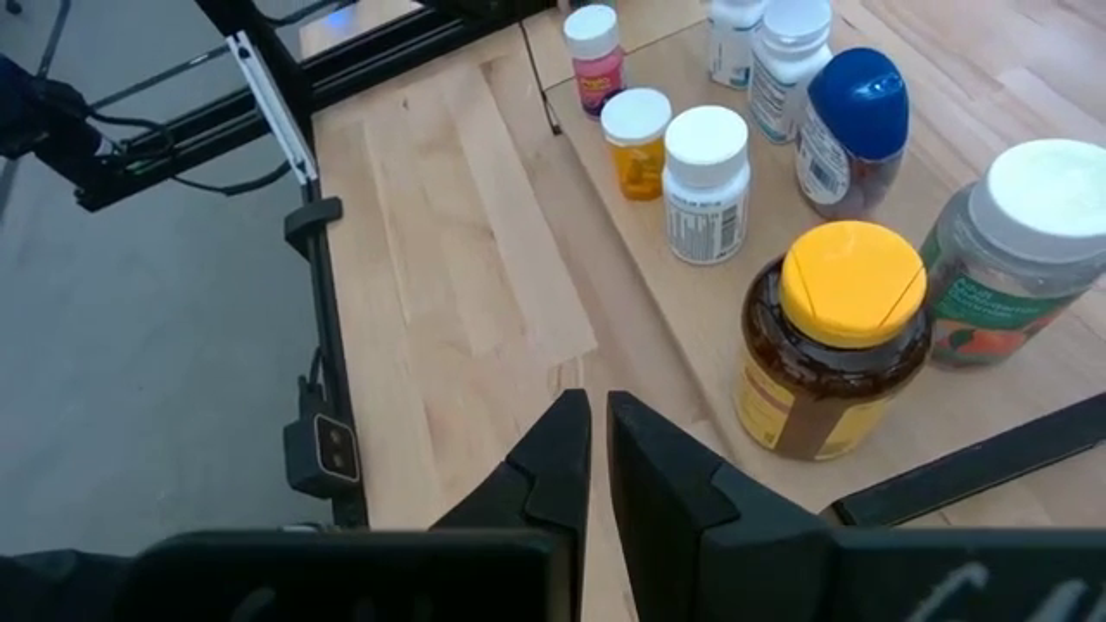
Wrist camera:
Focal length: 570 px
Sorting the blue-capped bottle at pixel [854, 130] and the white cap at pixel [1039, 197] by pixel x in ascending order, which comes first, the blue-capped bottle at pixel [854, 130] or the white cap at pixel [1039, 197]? the blue-capped bottle
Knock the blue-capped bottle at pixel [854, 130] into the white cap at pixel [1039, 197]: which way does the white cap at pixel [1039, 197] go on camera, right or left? right
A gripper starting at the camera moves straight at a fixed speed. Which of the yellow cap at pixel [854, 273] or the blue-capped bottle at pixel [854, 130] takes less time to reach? the yellow cap
